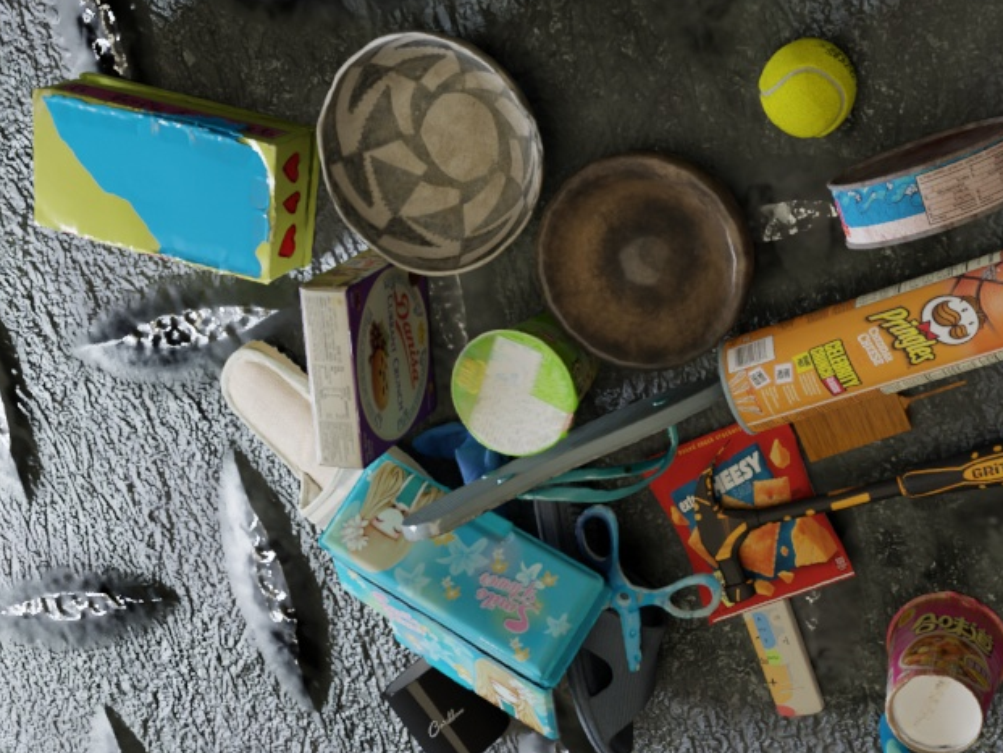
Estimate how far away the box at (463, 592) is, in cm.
115.8
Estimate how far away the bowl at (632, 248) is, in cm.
109.4
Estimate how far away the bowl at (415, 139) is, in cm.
111.0
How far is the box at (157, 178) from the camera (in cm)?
119.8
